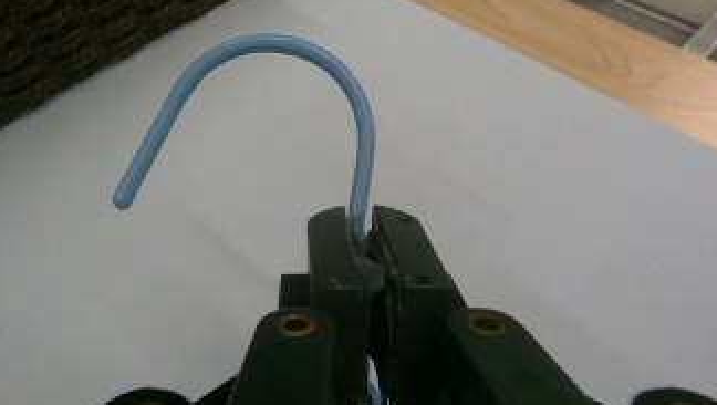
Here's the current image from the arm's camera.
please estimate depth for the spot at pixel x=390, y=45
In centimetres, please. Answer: 27.9
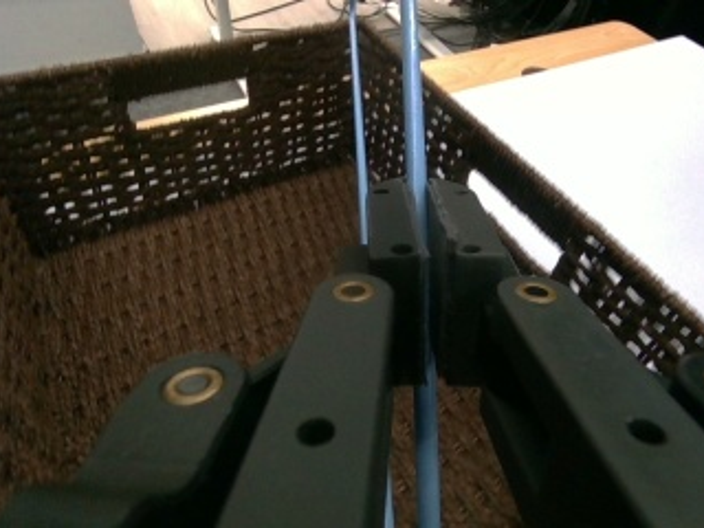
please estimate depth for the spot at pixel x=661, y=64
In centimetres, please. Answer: 57.8
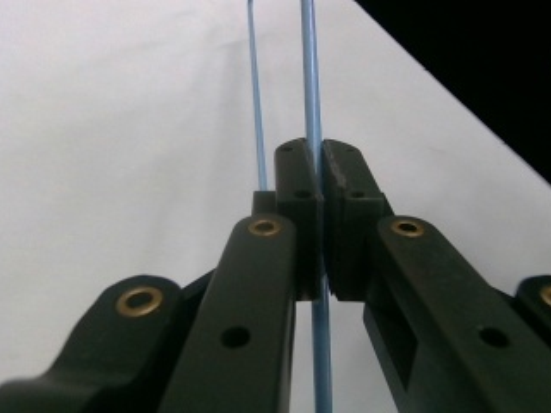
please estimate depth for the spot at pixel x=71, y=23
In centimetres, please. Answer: 28.3
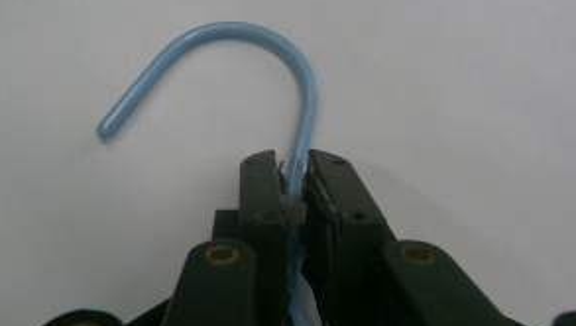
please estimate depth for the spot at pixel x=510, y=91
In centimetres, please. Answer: 12.7
